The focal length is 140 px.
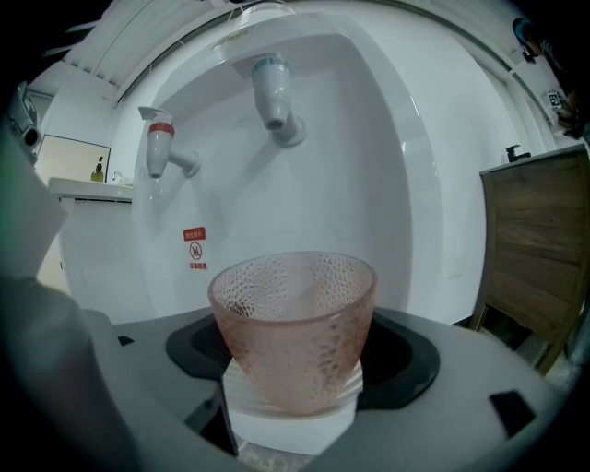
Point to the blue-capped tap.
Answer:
(274, 91)

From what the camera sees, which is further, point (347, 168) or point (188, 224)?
point (188, 224)

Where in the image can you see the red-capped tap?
[164,148]

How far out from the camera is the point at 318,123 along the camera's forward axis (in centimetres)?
9.6

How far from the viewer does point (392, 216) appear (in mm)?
90

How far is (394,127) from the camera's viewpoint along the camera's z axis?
80mm

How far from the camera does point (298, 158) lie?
102 millimetres

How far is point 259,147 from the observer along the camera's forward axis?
10.8 cm

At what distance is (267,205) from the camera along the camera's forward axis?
11.0cm

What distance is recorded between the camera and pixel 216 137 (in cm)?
11.5

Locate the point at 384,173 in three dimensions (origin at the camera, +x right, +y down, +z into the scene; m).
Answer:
(0.066, -0.045, 0.088)

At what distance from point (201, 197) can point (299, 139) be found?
0.352 feet

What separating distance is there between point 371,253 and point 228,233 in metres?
0.120

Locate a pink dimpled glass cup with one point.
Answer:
[293, 327]

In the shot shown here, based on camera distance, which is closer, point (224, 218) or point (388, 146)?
point (388, 146)

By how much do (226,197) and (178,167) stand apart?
0.293 feet

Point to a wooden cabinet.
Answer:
(535, 250)

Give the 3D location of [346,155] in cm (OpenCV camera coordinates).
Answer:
(3.9, -6.1, 9.5)

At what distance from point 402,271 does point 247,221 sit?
13.2 cm

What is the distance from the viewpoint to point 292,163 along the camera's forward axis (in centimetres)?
10.3

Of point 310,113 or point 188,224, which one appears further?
point 188,224
